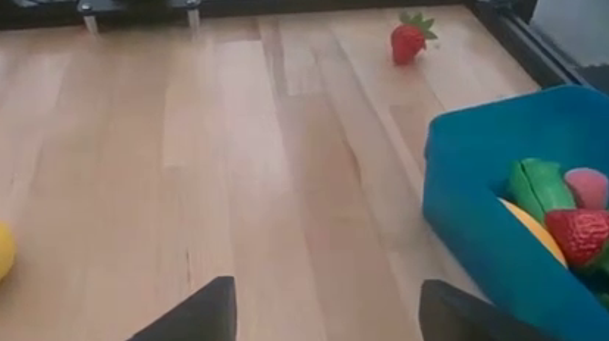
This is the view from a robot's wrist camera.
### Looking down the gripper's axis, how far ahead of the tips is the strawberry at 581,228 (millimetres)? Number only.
142

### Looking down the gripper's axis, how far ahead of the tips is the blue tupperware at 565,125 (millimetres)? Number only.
231

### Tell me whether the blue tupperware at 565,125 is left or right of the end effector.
right

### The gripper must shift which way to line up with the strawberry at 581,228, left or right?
right

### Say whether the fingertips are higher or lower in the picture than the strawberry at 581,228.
lower

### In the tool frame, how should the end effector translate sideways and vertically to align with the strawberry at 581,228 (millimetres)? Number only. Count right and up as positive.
149, -31

